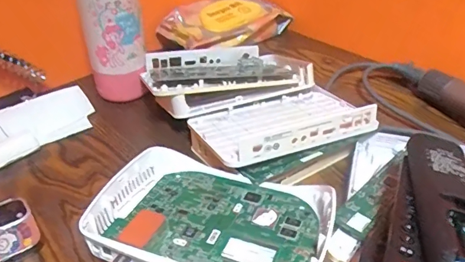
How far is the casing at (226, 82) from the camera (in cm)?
55.6
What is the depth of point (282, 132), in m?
0.458
